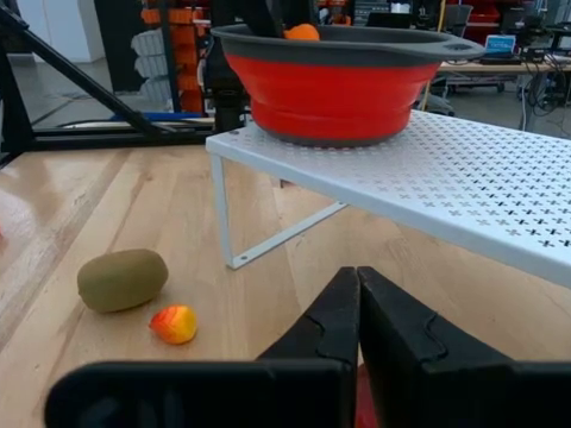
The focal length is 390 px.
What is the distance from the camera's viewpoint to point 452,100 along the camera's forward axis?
4120mm

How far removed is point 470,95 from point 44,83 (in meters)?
4.818

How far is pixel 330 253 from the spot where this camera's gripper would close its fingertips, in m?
0.309

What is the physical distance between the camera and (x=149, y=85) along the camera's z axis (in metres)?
2.768

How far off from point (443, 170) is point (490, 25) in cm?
486.5

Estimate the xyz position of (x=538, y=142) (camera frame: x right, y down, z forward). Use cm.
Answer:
(21.6, -6.1, 31.1)

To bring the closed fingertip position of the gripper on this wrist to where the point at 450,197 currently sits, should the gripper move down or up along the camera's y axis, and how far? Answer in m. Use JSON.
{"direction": "up", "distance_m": 0.029}

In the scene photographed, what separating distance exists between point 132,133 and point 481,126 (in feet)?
1.983

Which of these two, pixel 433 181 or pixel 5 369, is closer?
pixel 433 181

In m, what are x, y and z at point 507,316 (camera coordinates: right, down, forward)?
(0.194, 0.090, 0.321)

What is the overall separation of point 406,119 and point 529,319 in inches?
8.04

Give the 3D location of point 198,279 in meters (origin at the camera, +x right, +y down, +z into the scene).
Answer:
(-0.084, 0.064, 0.382)

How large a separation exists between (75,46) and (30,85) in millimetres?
816

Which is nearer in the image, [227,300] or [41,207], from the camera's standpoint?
[227,300]

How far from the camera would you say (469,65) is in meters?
2.250

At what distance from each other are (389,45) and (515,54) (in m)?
2.802

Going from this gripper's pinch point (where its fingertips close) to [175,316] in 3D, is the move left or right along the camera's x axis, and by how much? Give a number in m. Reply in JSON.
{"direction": "left", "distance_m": 0.104}

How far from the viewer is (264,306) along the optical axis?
34.6 cm

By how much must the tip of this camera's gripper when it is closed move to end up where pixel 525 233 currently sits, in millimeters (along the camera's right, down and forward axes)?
(103, -9, 80)

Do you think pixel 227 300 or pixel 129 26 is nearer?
pixel 227 300

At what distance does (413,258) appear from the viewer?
15.86 inches

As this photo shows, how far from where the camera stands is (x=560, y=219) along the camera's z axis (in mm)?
199

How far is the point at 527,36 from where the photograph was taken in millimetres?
2659

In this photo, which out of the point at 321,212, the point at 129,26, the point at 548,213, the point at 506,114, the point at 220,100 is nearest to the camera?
the point at 548,213

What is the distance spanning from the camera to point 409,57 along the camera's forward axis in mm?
235

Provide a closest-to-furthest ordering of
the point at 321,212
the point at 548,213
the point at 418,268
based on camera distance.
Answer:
the point at 548,213 < the point at 418,268 < the point at 321,212

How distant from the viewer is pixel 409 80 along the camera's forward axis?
0.255 m
